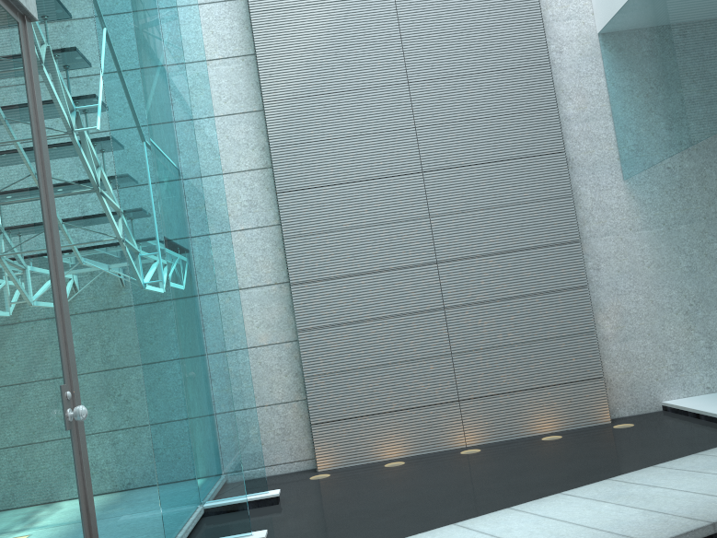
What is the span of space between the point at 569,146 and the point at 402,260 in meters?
1.48

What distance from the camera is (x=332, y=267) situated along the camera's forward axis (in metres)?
5.44

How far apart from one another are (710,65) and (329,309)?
2711 mm

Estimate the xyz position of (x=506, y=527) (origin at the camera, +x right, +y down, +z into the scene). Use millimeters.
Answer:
(566, 986, 3101)

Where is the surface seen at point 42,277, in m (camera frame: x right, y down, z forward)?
(-0.99, 0.03, 2.57)

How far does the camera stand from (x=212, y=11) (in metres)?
5.73

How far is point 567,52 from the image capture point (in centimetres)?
580

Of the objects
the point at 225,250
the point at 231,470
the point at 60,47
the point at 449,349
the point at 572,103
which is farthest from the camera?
the point at 572,103

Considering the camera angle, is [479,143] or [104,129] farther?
[479,143]

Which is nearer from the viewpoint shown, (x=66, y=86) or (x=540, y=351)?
(x=66, y=86)

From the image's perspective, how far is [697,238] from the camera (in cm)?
574

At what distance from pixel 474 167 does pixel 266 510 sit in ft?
8.60

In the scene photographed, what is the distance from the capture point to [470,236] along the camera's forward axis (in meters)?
5.50

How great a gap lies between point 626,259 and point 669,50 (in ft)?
5.07

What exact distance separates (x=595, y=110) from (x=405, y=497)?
3.16 meters

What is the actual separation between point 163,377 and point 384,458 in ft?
7.01

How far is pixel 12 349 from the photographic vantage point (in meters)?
2.24

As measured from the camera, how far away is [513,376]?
5.43 m

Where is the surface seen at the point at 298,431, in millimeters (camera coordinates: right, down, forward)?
(-404, 1100, 5533)

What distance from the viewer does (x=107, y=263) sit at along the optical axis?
132 inches

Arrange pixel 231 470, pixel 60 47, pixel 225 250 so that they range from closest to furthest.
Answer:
pixel 60 47 → pixel 231 470 → pixel 225 250

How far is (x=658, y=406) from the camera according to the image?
5639 millimetres

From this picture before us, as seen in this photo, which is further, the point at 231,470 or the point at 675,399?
the point at 675,399
